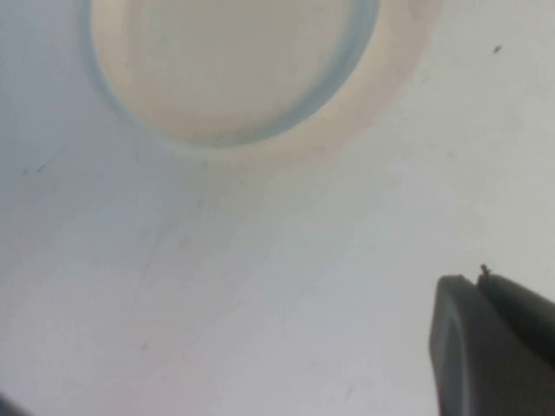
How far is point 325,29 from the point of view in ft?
1.147

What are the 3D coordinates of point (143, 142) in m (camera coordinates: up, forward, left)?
(0.049, 0.363, 0.088)

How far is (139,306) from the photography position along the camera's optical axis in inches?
13.72

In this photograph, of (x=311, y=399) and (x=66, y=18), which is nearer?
(x=311, y=399)

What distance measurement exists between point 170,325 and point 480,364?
28.7 centimetres

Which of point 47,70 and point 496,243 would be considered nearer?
point 496,243

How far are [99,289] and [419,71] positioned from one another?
0.835 ft

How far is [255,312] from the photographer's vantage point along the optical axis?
335 mm

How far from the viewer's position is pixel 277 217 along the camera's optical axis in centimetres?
34.1

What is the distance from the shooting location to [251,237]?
0.342m

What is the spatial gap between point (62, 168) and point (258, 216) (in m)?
0.146

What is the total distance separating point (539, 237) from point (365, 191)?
105 millimetres

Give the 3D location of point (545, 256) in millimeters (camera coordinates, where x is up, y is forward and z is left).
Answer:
(-25, 312, -162)

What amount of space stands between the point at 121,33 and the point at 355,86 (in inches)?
6.67

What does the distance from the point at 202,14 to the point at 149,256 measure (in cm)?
17.1

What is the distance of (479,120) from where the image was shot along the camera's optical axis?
327 mm

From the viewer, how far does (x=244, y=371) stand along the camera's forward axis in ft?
1.087

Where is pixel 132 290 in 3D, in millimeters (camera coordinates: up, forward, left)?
(-51, 351, 92)

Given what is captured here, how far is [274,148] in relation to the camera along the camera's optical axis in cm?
34.7

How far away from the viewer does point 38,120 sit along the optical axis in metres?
0.379
